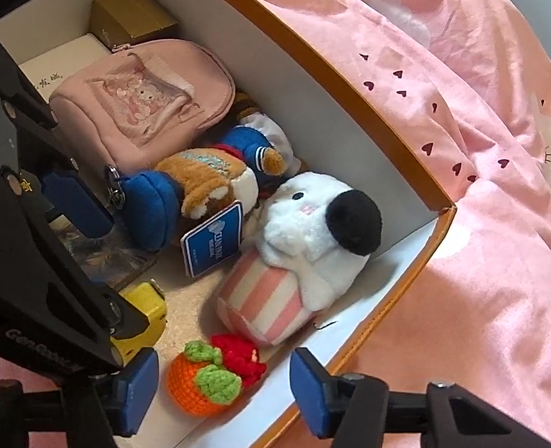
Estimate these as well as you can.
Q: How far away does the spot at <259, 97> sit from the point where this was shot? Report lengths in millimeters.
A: 285
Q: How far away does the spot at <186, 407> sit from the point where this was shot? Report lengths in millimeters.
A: 205
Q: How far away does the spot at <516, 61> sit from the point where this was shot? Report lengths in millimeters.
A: 478
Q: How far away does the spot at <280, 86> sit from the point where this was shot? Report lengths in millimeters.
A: 267
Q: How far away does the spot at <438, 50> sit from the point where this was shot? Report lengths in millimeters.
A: 498
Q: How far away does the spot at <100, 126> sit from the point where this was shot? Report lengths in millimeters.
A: 225
